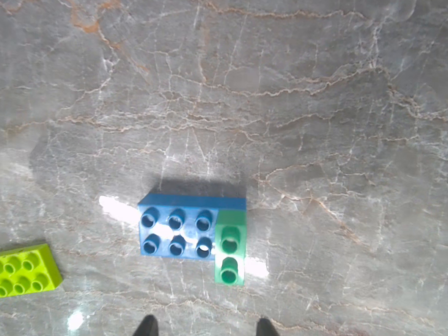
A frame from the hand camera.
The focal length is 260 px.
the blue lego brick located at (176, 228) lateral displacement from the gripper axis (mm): left by 17
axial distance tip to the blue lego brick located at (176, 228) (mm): 58
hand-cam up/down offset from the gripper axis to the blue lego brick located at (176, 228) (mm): up by 3
